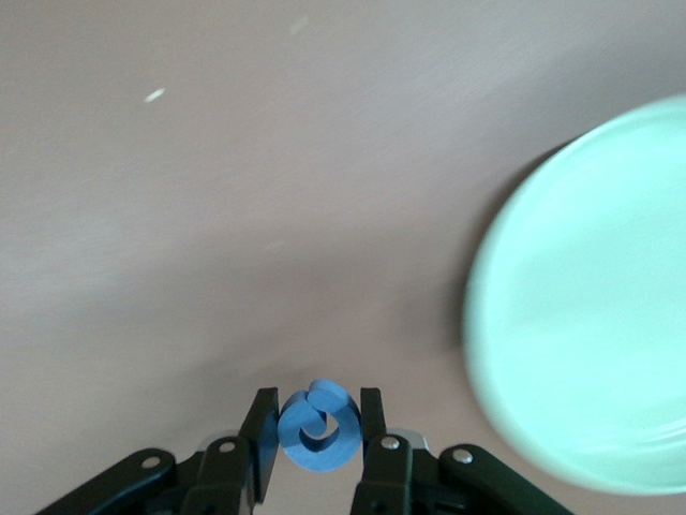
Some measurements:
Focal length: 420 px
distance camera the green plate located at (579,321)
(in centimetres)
22.3 centimetres
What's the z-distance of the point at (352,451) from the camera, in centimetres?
15.3 centimetres
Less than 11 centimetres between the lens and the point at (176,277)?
No
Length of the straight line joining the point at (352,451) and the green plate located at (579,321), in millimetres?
148 millimetres
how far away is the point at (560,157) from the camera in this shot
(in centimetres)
19.2 centimetres
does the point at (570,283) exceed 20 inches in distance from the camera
No
